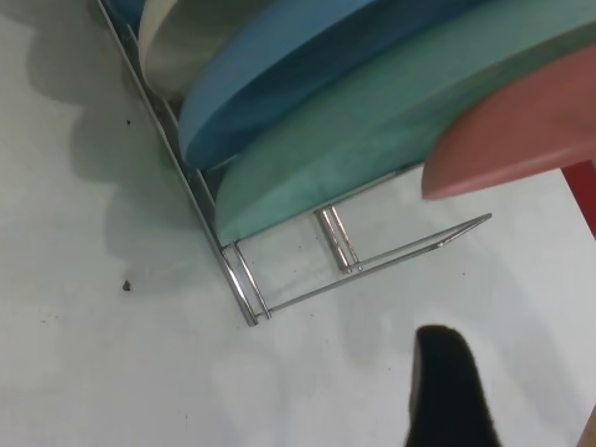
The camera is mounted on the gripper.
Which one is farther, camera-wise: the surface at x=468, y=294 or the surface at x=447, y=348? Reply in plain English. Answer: I think the surface at x=468, y=294.
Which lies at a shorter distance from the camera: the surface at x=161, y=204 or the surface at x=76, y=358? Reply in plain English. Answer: The surface at x=76, y=358 is closer.
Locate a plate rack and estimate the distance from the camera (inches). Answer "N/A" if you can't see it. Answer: x=283, y=274, 14.2 inches
